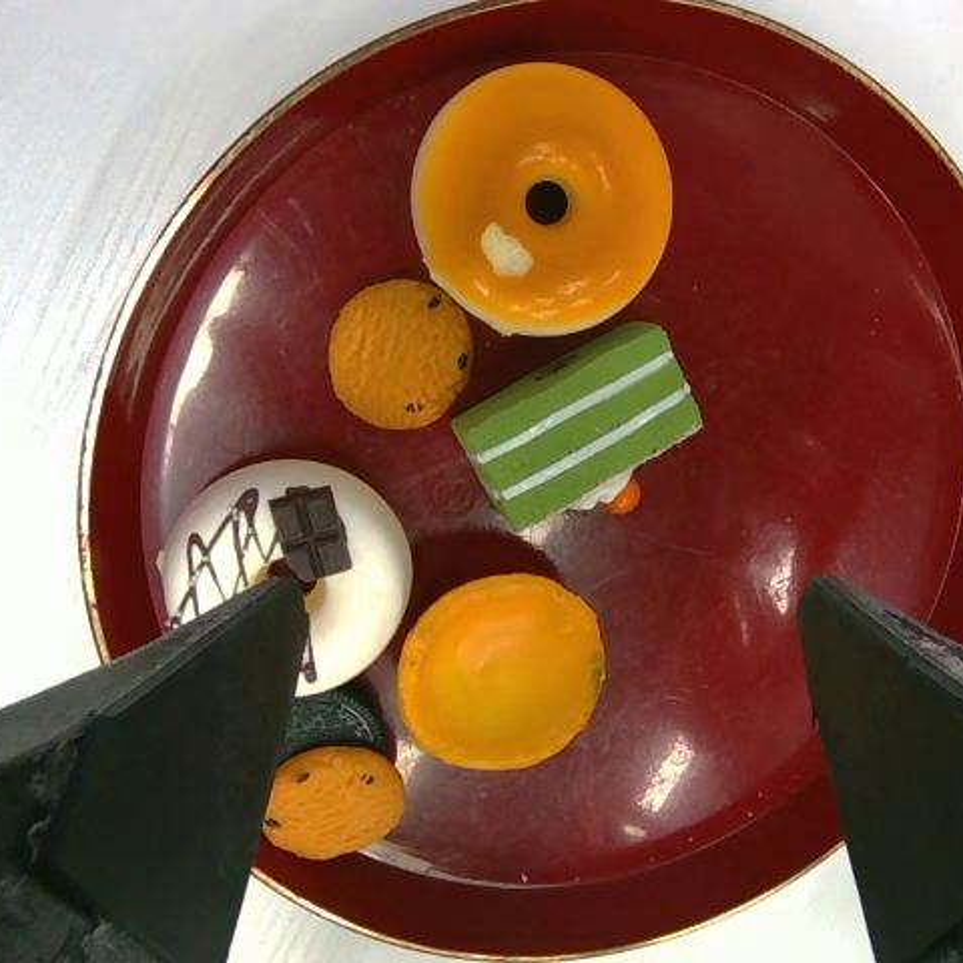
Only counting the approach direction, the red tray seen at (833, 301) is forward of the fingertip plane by 149 millimetres.
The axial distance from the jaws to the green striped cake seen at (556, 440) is 84 millimetres.
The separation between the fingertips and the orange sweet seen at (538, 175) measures 124 millimetres.
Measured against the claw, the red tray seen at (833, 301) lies right.
